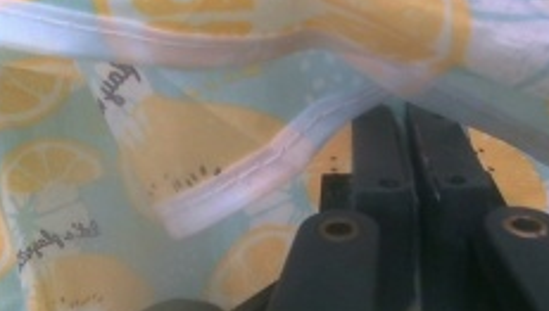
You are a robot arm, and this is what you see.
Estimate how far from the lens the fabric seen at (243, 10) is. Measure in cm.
9.9 centimetres
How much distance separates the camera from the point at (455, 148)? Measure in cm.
8.7 centimetres
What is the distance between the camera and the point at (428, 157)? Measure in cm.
8.5 centimetres
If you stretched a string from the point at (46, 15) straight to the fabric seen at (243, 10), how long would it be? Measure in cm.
4.3 centimetres
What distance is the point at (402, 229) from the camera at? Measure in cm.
8.0 centimetres
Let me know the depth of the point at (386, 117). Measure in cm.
10.3 centimetres
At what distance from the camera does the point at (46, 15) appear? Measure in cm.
11.2 centimetres
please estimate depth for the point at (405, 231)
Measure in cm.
8.0 centimetres
